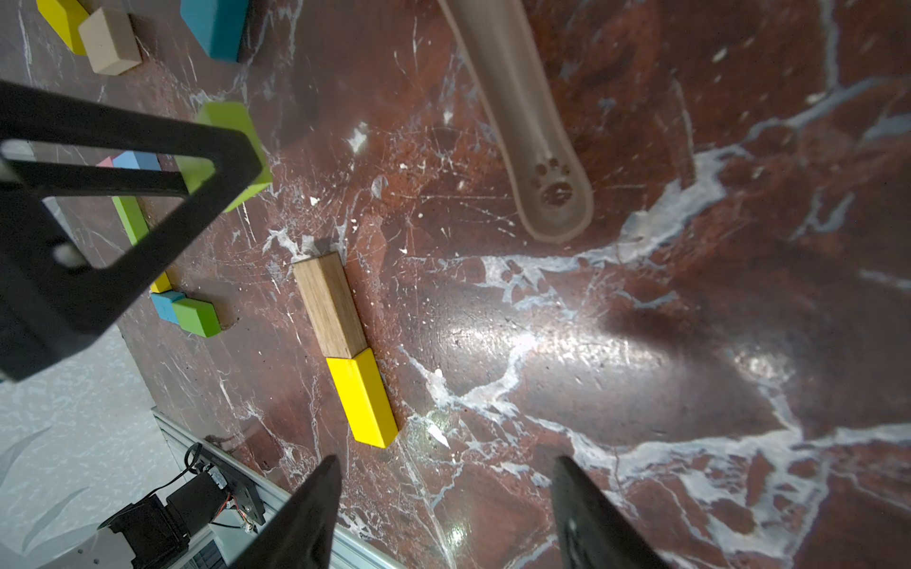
[request] Left of the end effector or right of it, where's the wood block at x=329, y=309?
[reply] Left
[request] You're trying to reach the yellow block at x=363, y=397. Move left or right?
[reply] Left
[request] How much farther forward along the approach axis is the yellow block at x=363, y=397 than the fingertips?
[reply] Approximately 87 millimetres
[request] Report the distance the wood block at x=329, y=309 lies ahead of the fingertips along the gripper's heading.
[reply] Approximately 100 millimetres
